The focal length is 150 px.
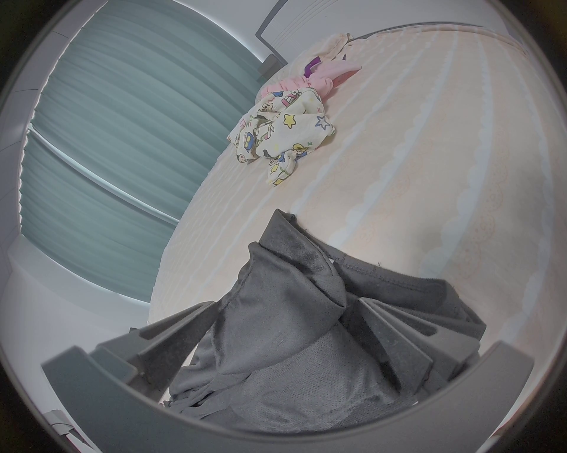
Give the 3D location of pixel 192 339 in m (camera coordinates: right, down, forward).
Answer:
(-0.047, 0.059, 0.061)

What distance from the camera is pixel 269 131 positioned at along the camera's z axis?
0.246 meters

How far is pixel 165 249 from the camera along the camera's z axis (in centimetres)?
118.7

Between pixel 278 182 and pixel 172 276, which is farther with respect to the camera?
pixel 172 276

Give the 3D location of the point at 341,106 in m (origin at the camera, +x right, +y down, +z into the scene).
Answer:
(0.111, -0.231, 0.236)

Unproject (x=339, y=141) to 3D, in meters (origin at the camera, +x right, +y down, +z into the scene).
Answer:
(0.081, -0.122, 0.195)

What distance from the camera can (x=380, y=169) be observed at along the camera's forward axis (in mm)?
135

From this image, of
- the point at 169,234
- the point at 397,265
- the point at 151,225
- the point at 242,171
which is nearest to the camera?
the point at 397,265

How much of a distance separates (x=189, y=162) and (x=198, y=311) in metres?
1.606

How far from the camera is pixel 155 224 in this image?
137.2 cm

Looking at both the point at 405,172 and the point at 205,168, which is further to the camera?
the point at 205,168

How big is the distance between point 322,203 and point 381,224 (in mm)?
72

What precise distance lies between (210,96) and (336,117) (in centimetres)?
149.2

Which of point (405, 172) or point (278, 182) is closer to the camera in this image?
point (405, 172)

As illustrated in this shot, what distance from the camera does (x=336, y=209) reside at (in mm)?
154

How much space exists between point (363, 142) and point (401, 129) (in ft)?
0.160

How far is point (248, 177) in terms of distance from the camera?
1.215ft

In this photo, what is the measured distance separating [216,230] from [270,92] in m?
0.385

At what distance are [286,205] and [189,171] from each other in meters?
1.513

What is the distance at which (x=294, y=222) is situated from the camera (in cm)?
18.3

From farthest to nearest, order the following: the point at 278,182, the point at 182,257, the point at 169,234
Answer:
the point at 169,234 > the point at 182,257 > the point at 278,182

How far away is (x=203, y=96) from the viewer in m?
1.017

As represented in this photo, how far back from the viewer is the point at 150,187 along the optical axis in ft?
3.884
